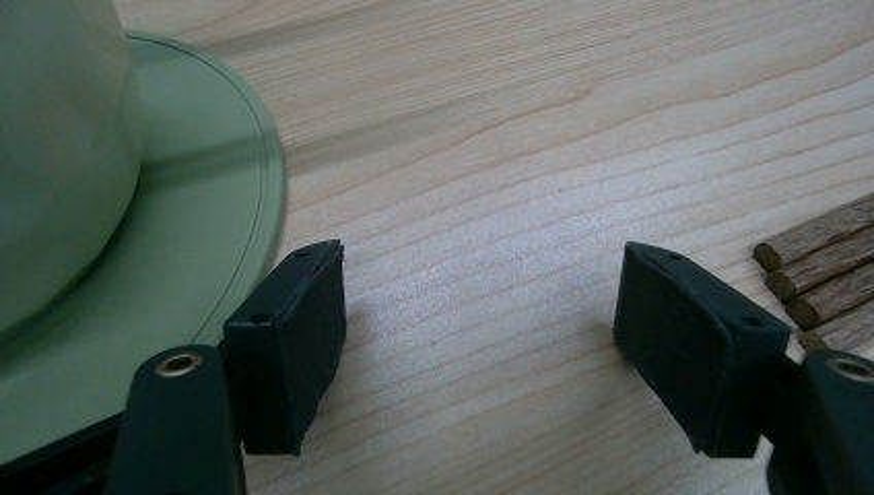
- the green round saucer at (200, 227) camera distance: 11.5 cm
